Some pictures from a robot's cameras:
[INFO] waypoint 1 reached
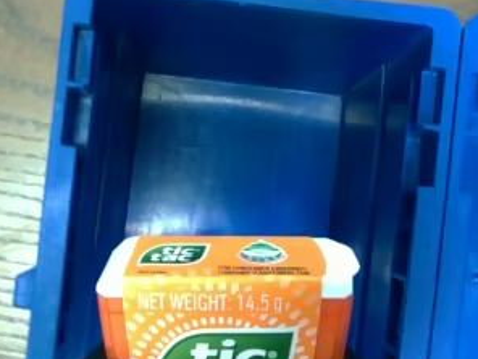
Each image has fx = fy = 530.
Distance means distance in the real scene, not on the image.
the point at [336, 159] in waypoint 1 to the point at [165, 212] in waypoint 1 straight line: 7.2cm
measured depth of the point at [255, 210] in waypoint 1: 21.2cm
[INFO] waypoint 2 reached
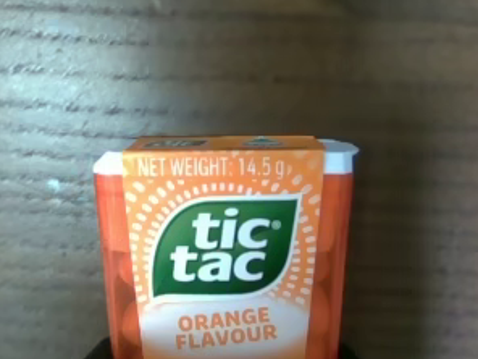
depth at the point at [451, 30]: 8.9cm
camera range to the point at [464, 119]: 9.2cm
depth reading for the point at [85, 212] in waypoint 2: 9.0cm
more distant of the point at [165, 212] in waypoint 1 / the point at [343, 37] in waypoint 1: the point at [165, 212] in waypoint 1
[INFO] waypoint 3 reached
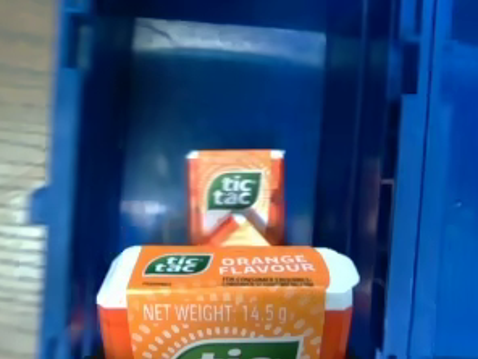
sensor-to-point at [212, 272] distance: 8.0cm
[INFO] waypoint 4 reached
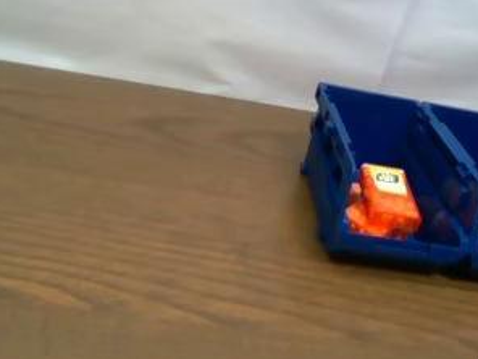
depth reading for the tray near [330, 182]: 41.6cm
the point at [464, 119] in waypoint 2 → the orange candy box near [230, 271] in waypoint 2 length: 5.0cm
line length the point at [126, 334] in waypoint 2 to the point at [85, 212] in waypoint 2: 2.5cm
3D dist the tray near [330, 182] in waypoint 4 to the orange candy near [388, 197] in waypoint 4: 4.5cm
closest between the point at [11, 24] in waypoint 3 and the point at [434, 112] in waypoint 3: the point at [434, 112] in waypoint 3
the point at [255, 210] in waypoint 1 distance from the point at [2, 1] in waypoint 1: 13.5cm
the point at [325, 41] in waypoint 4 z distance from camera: 58.6cm
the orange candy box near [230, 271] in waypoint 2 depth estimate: 7.3cm
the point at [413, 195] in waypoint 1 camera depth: 13.3cm
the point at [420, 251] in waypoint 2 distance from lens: 9.5cm
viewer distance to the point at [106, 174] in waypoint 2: 7.2cm
